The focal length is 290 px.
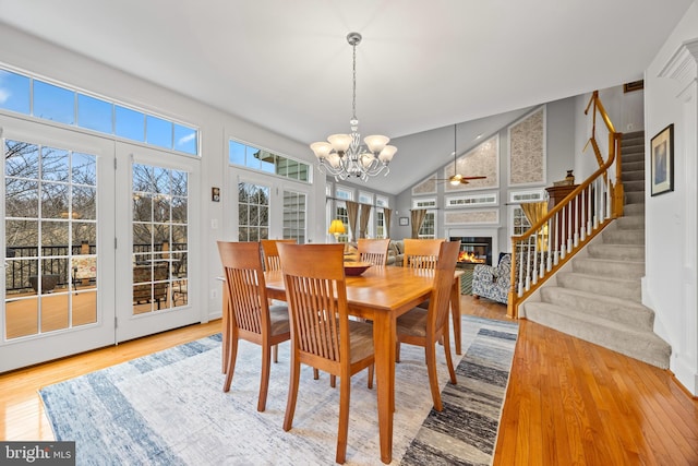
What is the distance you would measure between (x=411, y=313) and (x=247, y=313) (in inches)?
44.5

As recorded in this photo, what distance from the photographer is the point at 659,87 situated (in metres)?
2.45

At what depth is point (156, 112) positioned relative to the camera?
3025 millimetres

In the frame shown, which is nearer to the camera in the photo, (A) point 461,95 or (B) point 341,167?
(B) point 341,167

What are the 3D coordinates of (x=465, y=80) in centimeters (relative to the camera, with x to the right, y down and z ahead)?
(115, -151, 287)

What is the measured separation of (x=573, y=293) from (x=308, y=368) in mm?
3036

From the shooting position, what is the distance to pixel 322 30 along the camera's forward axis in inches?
85.8

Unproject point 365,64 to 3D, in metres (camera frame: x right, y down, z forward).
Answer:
(0.15, -1.53, 2.64)

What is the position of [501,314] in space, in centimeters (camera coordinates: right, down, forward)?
(197, 106, 375)

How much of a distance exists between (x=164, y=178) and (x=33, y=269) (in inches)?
51.1

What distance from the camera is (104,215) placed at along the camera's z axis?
265 centimetres

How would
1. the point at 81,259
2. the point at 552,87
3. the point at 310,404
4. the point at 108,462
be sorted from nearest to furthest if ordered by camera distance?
the point at 108,462 → the point at 310,404 → the point at 81,259 → the point at 552,87

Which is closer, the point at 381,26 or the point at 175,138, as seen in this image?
the point at 381,26

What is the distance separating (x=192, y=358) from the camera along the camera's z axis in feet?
8.02

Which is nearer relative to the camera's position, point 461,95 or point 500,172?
point 461,95

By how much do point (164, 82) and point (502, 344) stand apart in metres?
4.23

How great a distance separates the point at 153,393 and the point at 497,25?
350 cm

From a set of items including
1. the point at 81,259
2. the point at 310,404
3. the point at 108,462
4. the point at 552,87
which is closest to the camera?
the point at 108,462

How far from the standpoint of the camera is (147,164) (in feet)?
9.67

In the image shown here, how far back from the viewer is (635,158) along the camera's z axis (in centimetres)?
431

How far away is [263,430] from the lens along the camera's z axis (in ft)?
5.09

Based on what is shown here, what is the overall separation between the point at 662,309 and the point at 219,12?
416 centimetres

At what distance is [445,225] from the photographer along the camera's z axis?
376 inches
